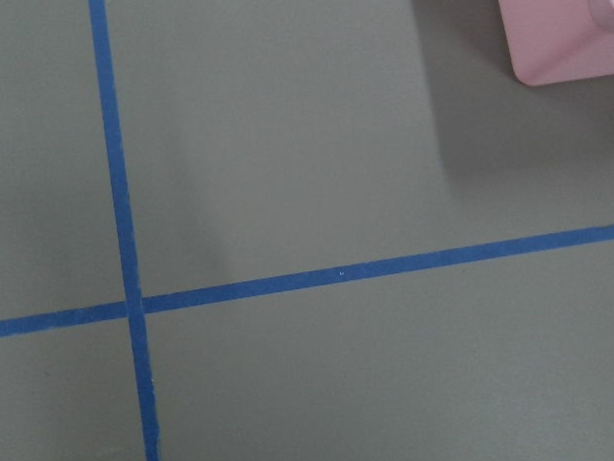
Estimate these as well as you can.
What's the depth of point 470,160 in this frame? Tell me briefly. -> Point 470,160 sits about 30 cm away.
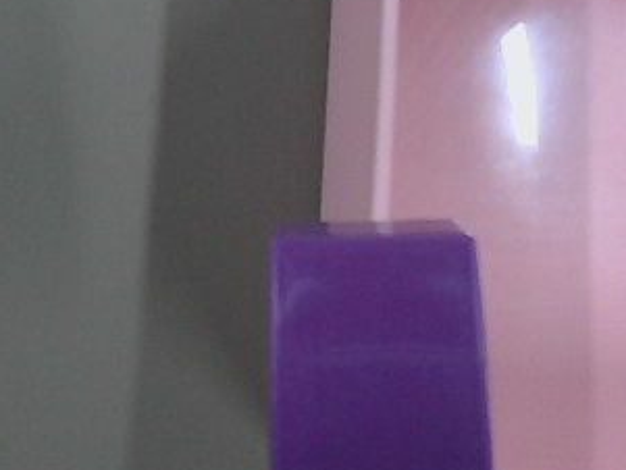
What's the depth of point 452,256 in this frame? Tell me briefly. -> Point 452,256 sits about 12 cm away.
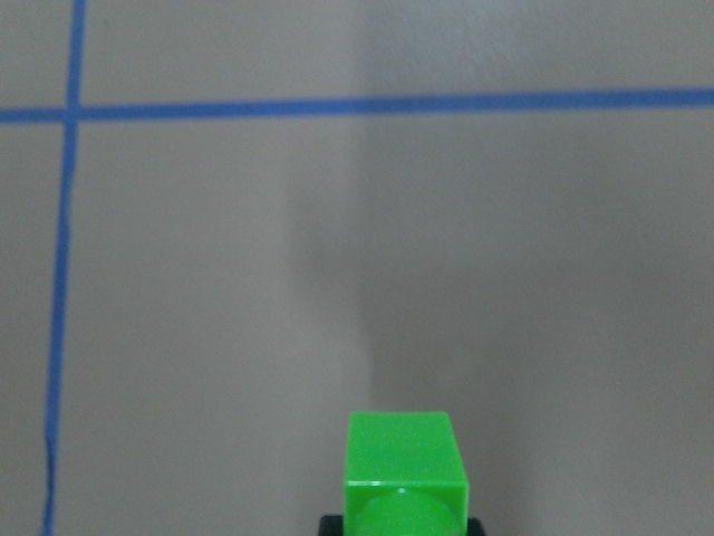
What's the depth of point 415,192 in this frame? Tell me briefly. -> Point 415,192 sits about 29 cm away.
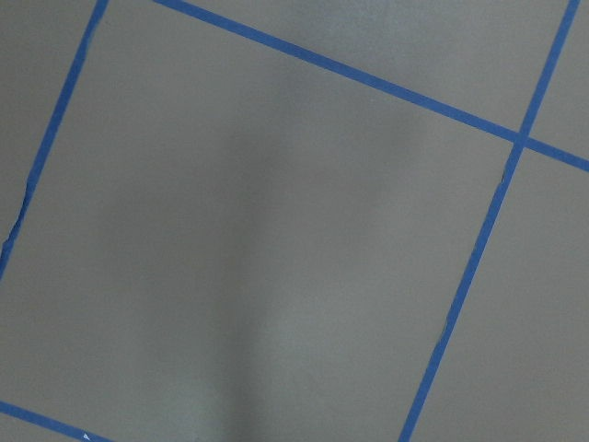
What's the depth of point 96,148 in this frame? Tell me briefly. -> Point 96,148 sits about 38 cm away.
